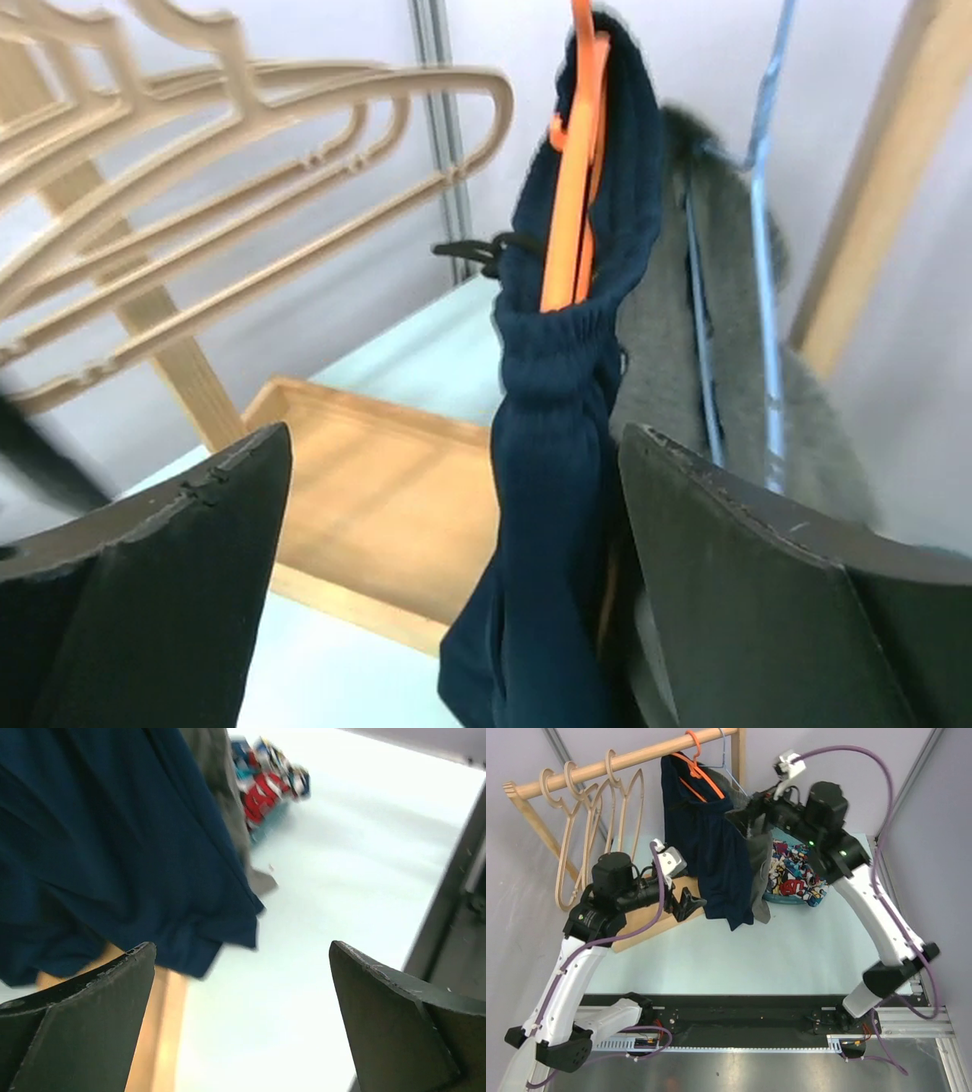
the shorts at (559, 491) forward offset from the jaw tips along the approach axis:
2.6 cm
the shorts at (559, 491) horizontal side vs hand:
Right
